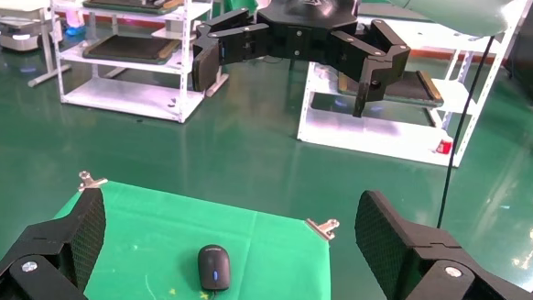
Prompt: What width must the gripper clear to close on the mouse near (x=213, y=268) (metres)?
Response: 0.059 m

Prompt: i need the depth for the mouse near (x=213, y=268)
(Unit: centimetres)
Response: 72.9 cm

